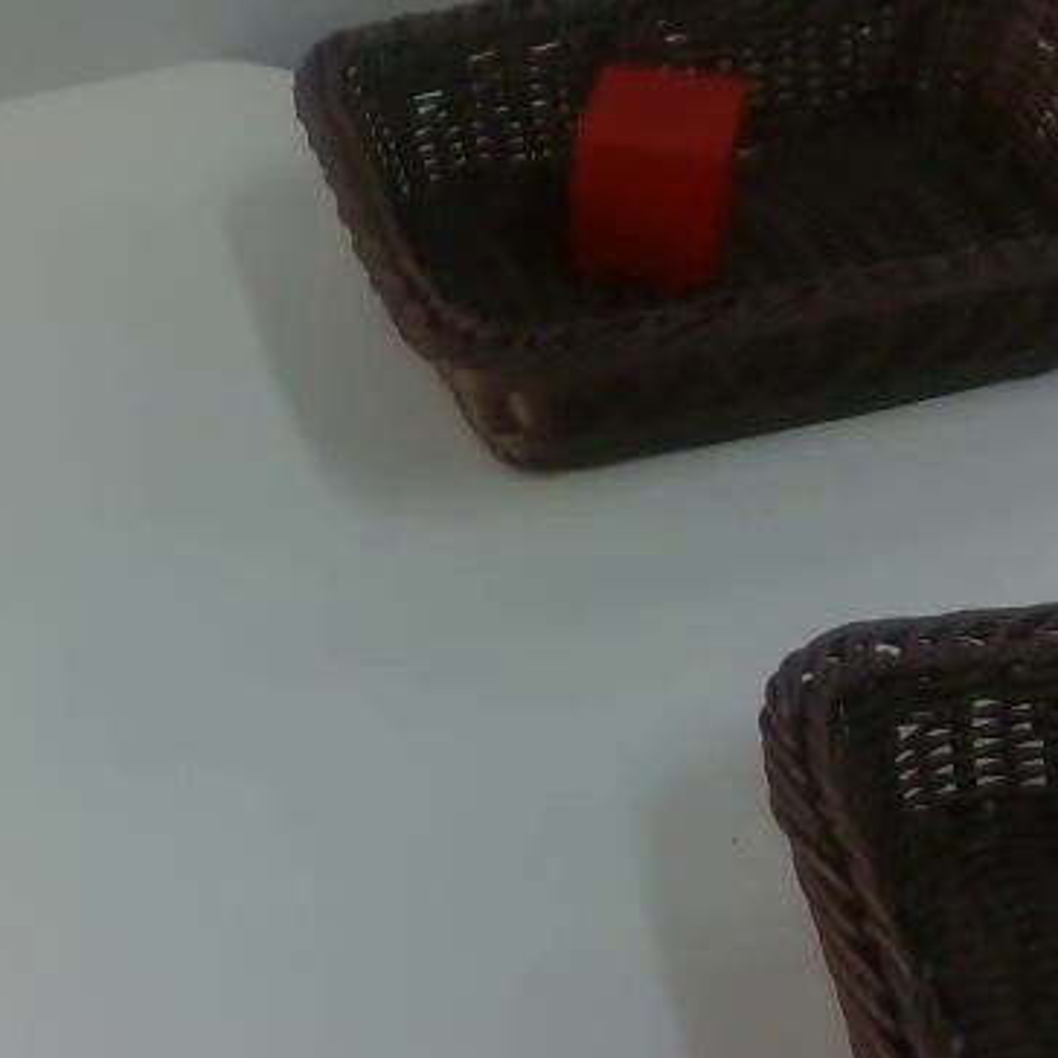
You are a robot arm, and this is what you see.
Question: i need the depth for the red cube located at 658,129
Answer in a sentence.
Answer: Along the camera's viewing axis, the red cube located at 658,129 is 57.3 cm out.

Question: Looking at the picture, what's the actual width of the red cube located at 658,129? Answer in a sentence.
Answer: Width-wise, the red cube located at 658,129 comes in at 5.0 cm.

